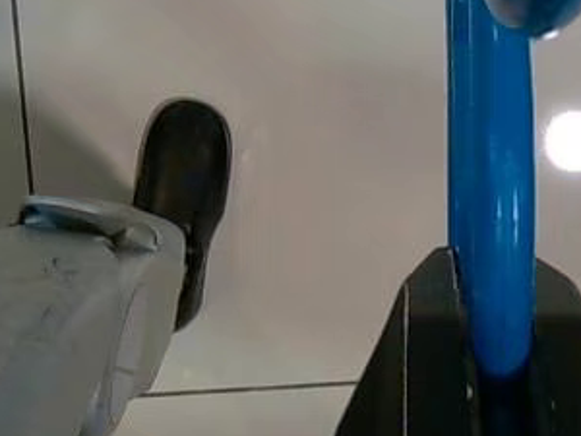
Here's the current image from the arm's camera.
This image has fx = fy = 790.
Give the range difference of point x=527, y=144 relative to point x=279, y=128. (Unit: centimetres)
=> About -57.5 cm
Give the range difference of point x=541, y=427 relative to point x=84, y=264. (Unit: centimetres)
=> About -22.7 cm
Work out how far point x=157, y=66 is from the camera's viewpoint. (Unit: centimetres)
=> About 64.2 cm
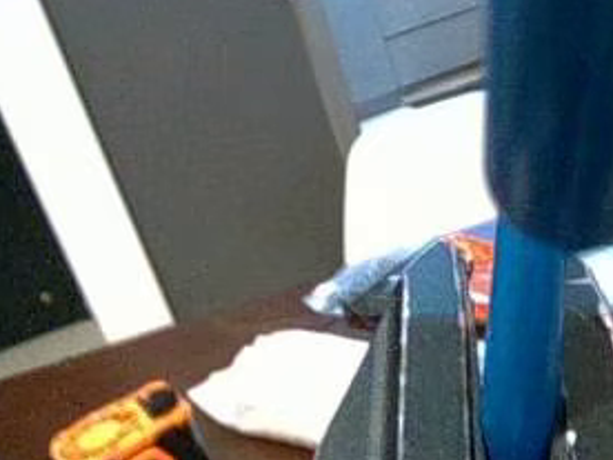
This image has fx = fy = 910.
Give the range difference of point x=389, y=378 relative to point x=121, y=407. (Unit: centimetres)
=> About -43.3 cm
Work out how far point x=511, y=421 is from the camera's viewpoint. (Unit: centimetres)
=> About 7.4 cm
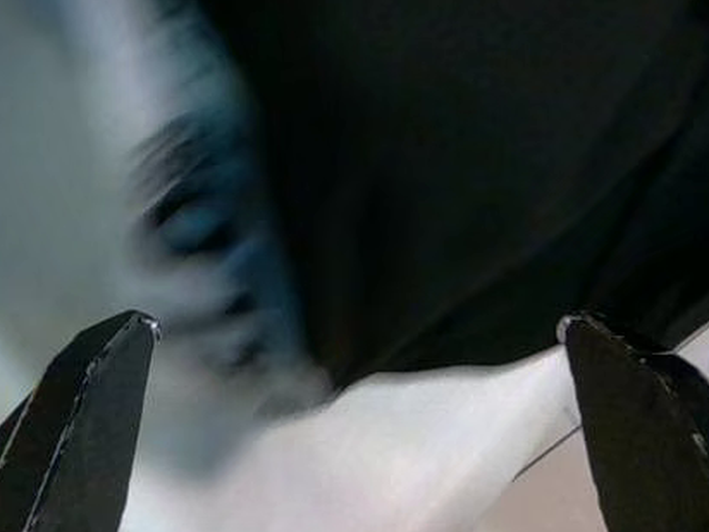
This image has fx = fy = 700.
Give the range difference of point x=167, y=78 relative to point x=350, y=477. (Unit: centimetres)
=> About -24.8 cm
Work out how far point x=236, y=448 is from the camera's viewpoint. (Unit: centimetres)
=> About 39.9 cm
